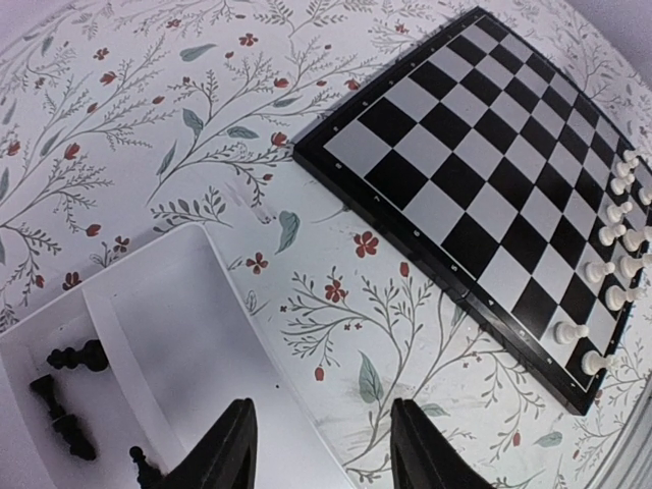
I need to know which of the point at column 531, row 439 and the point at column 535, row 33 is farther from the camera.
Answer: the point at column 535, row 33
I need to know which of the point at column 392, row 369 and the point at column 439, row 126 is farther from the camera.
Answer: the point at column 439, row 126
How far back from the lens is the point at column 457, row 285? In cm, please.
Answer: 19.9 cm
